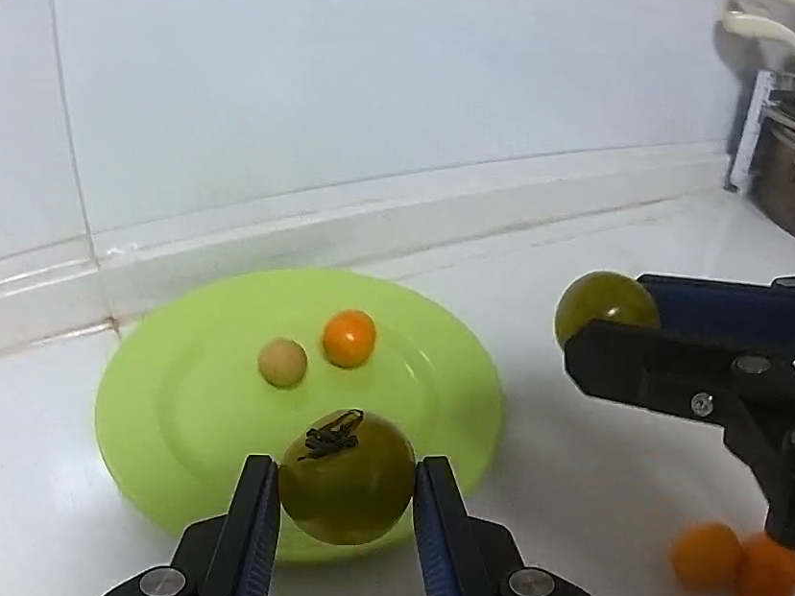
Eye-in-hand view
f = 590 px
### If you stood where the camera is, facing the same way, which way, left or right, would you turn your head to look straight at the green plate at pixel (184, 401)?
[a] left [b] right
a

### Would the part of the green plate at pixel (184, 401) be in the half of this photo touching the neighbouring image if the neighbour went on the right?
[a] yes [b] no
b

